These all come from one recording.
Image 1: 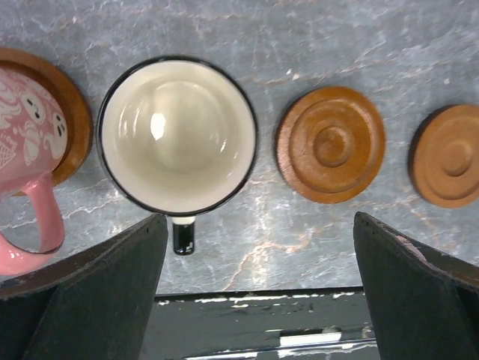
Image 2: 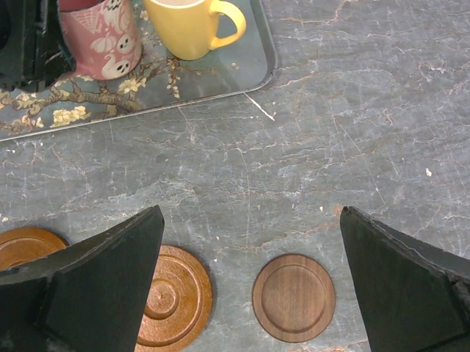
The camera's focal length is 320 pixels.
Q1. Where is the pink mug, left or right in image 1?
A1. left

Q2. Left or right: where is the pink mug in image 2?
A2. left

